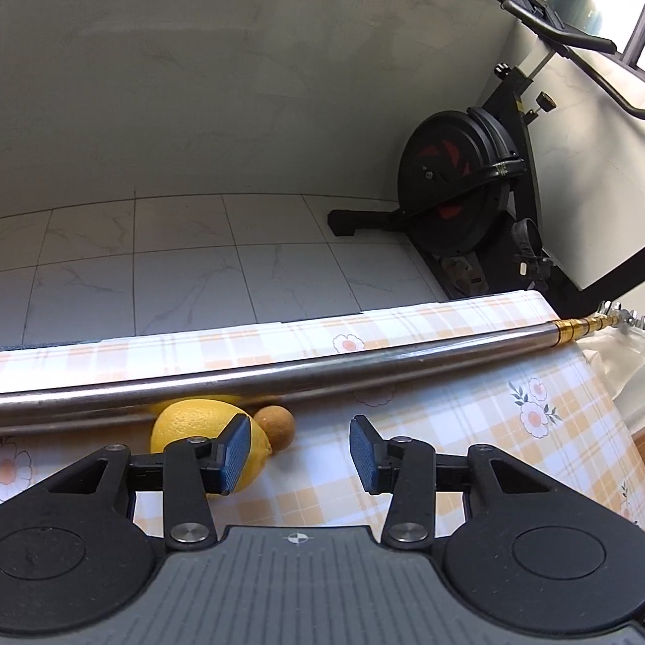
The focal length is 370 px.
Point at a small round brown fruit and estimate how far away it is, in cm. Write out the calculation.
Pixel: (276, 426)
Endpoints: (267, 406), (288, 445)
Apparent span = √((288 - 267)² + (445 - 406)²) = 44 px
Real span ≈ 2.8 cm
Depth = focal length × real span / apparent span = 370 × 2.8 / 44 = 23.5 cm
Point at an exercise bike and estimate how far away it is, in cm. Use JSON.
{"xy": [460, 183], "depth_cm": 92.3}
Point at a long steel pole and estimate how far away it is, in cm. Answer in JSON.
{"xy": [256, 377], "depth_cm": 23.0}
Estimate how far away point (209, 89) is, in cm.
88.3
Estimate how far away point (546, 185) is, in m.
0.929
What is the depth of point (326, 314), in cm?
100.0
